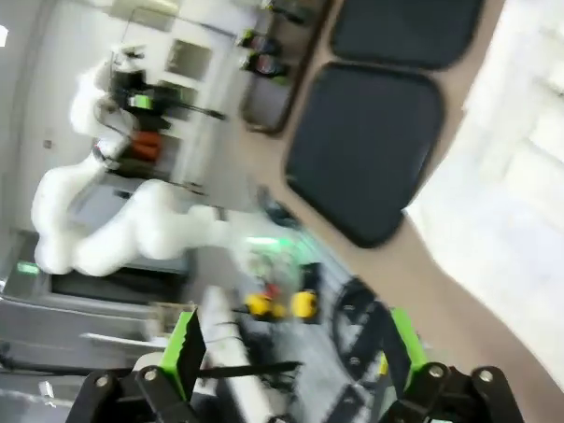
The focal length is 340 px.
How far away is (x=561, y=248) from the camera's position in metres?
0.209

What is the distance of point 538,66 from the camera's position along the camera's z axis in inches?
8.72

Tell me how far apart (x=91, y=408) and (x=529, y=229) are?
0.315m

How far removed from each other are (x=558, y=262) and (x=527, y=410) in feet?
0.450

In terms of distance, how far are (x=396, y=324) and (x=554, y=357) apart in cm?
21.0

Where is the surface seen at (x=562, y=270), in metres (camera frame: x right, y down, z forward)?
(0.228, 0.045, 0.206)

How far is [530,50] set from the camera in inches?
8.86

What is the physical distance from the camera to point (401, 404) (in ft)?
0.255

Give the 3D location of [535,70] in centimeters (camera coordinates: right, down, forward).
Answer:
(22.5, -12.8, 22.4)

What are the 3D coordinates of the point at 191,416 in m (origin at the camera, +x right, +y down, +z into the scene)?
(-0.024, 0.054, 0.077)

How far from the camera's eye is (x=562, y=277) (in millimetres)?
206

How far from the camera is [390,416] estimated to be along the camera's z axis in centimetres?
7.4

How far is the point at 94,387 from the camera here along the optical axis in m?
0.085

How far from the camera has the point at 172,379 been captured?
9.8 cm

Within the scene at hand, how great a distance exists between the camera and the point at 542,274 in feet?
0.734
